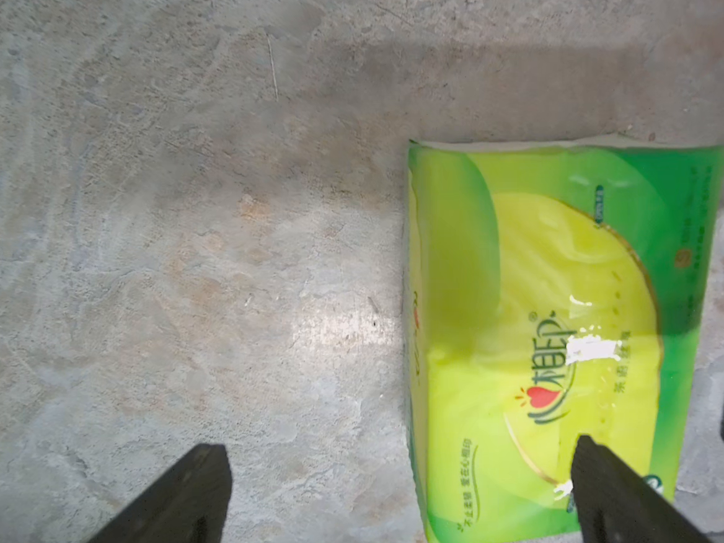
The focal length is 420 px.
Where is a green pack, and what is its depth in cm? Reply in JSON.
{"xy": [562, 237], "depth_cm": 12.3}
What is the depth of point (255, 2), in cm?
16.0
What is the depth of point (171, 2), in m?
0.157
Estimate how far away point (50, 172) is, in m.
0.165
